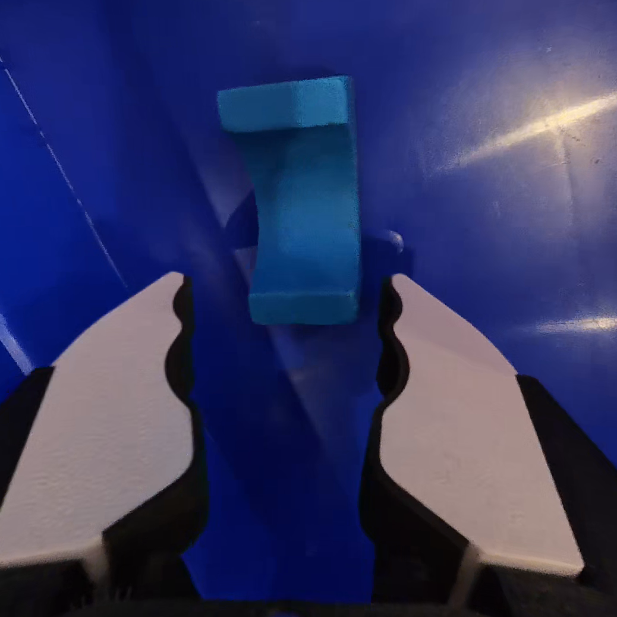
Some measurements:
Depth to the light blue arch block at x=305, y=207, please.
13.7cm.

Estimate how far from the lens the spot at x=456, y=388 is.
The depth is 9.0cm.

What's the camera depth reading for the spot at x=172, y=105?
Roughly 14.2cm.

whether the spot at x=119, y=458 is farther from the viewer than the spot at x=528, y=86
No

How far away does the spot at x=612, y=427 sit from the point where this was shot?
Close to 16.8cm.

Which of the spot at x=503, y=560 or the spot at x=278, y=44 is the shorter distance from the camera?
The spot at x=503, y=560 sits closer.

